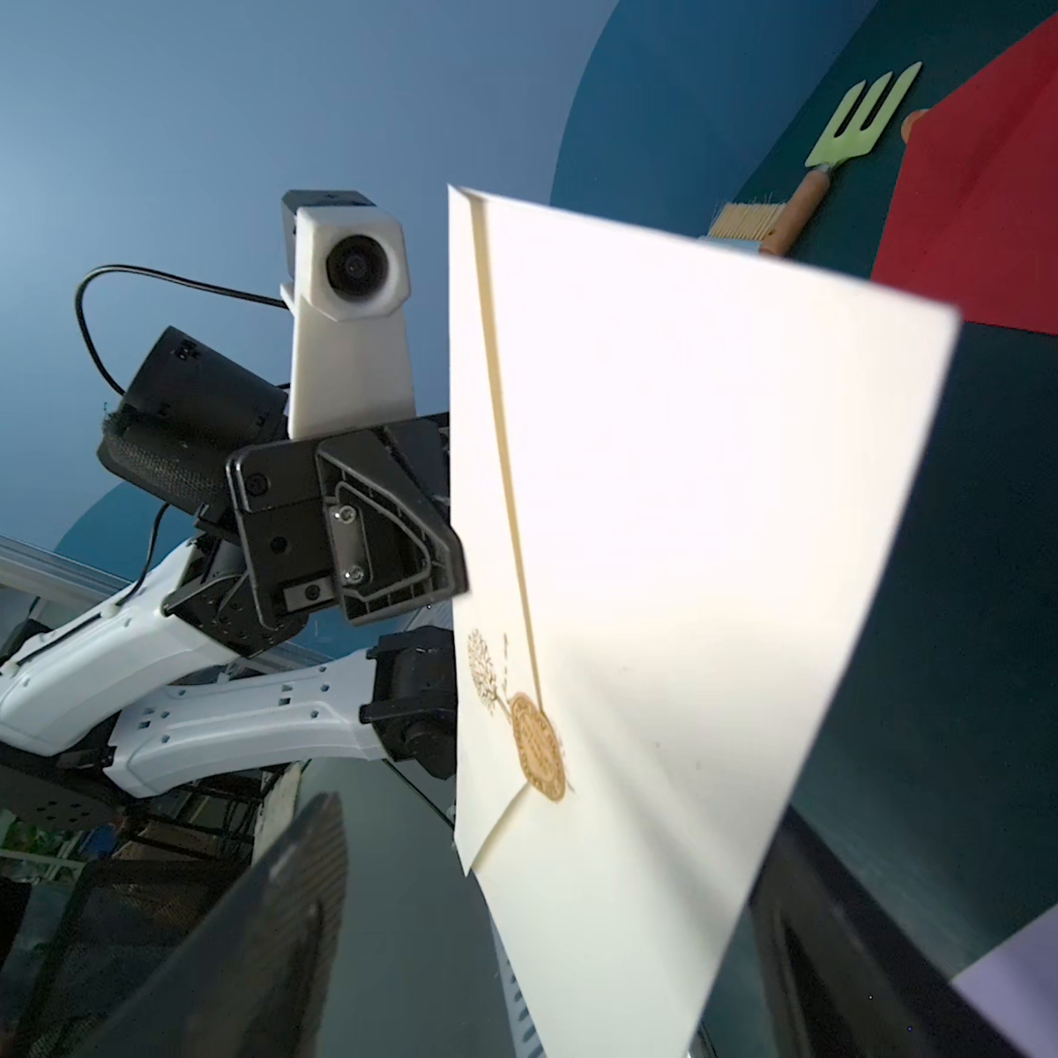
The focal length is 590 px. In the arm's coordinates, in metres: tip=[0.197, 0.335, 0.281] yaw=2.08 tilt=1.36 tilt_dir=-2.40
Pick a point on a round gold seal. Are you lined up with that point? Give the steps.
Round gold seal: pixel (536, 736)
Where the gripper would land, going straight down: (640, 870)
Error right in the image ≈ -0.024 m
Error up in the image ≈ 0.031 m
Image right, in the arm's axes = (cos(yaw), sin(yaw)) = (cos(2.08), sin(2.08)) = (-0.487, 0.873)
Image up, in the arm's axes = (-sin(yaw), cos(yaw)) = (-0.873, -0.487)
Move = error right × image right + error up × image up = -0.024 × (-0.487, 0.873) + 0.031 × (-0.873, -0.487) = (-0.015, -0.036) m
Target = tip + move = (0.197, 0.335) + (-0.015, -0.036) = (0.182, 0.299) m
Distance to move = √((-0.015)² + (-0.036)²) = 0.039 m
Lined up (within 0.02 m)? 0.039 ≥ 0.02, so no
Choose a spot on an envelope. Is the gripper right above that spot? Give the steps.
Envelope: pixel (695, 398)
Where the gripper would land, going straight down: (640, 870)
Error right in the image ≈ 0.058 m
Error up in the image ≈ 0.025 m
Image right, in the arm's axes = (cos(yaw), sin(yaw)) = (cos(2.08), sin(2.08)) = (-0.487, 0.873)
Image up, in the arm's axes = (-sin(yaw), cos(yaw)) = (-0.873, -0.487)
Move = error right × image right + error up × image up = 0.058 × (-0.487, 0.873) + 0.025 × (-0.873, -0.487) = (-0.050, 0.038) m
Target = tip + move = (0.197, 0.335) + (-0.050, 0.038) = (0.147, 0.373) m
Distance to move = √((-0.050)² + 0.038²) = 0.063 m
Lined up (within 0.02 m)? 0.063 ≥ 0.02, so no
